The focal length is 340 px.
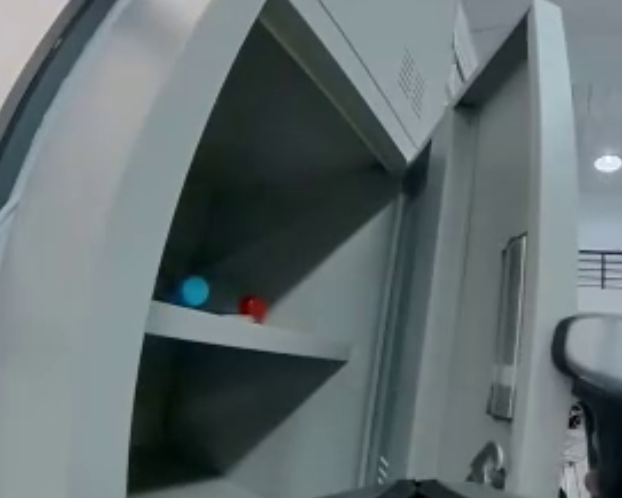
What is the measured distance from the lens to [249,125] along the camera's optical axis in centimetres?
43.0

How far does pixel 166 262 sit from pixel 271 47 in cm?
43.3

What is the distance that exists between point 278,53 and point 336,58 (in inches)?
1.99

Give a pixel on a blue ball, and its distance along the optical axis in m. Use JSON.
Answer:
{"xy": [196, 292], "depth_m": 0.390}

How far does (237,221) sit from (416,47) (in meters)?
0.378

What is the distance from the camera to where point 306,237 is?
0.491 metres

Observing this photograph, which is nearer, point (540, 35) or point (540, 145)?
point (540, 145)

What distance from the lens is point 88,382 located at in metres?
0.133

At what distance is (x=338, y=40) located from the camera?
0.919 ft

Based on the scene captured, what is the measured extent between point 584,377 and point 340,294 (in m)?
0.339

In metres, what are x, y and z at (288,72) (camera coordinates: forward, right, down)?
(0.314, -0.025, -0.160)

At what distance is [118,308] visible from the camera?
0.147m

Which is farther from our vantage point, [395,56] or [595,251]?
[595,251]

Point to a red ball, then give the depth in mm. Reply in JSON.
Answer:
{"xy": [251, 308], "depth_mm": 450}

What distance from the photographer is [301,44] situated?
10.41 inches

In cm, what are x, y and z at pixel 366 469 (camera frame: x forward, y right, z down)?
(31.7, 4.8, 23.1)

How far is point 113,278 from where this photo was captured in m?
0.147

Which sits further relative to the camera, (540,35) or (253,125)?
(253,125)

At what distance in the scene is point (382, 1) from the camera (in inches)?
13.44
